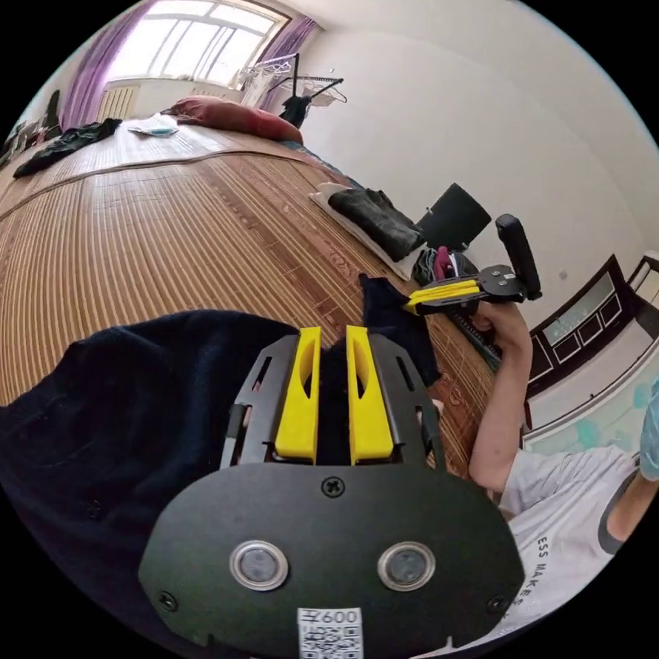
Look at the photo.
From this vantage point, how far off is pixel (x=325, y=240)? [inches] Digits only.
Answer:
16.6
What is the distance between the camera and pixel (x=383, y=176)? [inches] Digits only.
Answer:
94.9
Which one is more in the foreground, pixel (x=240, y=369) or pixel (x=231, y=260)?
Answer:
pixel (x=240, y=369)
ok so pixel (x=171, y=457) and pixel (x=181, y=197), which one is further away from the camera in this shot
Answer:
pixel (x=181, y=197)
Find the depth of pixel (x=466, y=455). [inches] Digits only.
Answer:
12.5
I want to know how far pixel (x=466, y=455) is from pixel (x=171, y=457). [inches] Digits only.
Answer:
18.7
